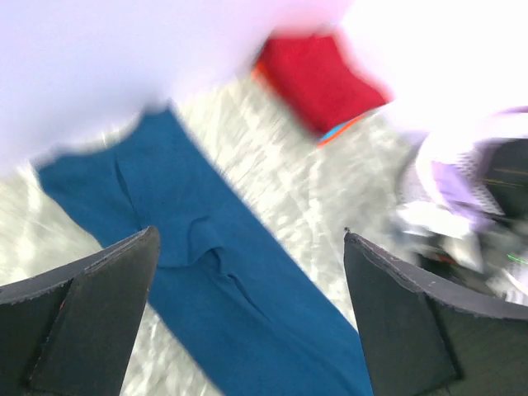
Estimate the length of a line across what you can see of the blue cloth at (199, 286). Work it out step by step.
Physical size ≈ 18.8 cm
Opposite edges: (162, 318), (267, 230)
Size in the image = √((267 − 162)² + (318 − 230)²) = 137 px
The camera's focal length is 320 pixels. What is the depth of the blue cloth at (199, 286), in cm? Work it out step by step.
Distance from the camera = focal length × physical size ÷ size in the image = 320 × 18.8 ÷ 137 = 43.9 cm
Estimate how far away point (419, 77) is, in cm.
71.9
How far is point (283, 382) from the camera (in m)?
0.40
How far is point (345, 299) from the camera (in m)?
0.50
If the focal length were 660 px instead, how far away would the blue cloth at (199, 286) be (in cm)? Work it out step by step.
Distance from the camera = focal length × physical size ÷ size in the image = 660 × 18.8 ÷ 137 = 90.6 cm
